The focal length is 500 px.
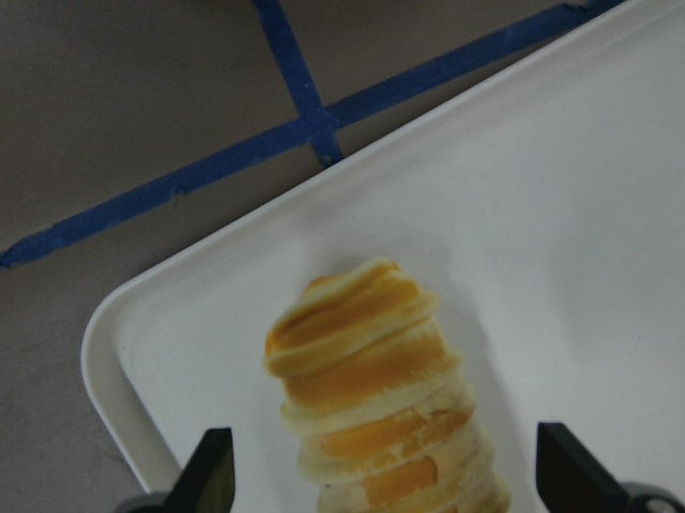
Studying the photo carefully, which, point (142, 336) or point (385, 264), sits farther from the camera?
point (142, 336)

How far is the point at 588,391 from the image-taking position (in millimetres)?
196

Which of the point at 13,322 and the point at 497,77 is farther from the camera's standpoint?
the point at 13,322

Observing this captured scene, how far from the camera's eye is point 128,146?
0.640ft

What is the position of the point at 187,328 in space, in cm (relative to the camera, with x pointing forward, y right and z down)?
(19.8, -6.2, 2.9)

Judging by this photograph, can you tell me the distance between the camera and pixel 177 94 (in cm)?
19.3

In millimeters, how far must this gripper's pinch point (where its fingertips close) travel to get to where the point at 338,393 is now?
20

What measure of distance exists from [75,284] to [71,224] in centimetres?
2.4

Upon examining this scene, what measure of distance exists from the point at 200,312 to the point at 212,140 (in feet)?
0.222

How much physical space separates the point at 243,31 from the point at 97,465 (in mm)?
185

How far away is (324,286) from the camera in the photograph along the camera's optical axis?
168 millimetres

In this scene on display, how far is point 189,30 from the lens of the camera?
7.52 inches

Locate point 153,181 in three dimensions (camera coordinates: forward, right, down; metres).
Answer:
(0.196, -0.075, -0.030)

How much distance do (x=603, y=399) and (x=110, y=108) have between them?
225mm

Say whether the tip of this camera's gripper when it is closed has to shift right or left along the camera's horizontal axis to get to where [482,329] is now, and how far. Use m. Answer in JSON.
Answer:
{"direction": "right", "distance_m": 0.042}

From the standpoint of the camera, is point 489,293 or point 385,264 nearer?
point 385,264

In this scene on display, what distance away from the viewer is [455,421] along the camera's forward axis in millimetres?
162

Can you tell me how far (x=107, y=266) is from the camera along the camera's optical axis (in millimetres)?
199

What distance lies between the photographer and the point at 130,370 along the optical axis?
0.199 meters

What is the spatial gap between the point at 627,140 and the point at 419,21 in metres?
0.091

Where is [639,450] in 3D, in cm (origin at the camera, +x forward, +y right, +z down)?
(19.7, 11.7, 7.7)

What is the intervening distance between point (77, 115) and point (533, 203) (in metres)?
0.181

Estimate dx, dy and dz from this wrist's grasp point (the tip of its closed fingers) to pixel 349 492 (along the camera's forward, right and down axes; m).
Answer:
(0.002, -0.010, 0.019)

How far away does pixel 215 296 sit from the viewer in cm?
19.6

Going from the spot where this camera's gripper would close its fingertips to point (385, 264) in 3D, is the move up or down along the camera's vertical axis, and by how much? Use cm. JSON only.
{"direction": "up", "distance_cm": 5.5}
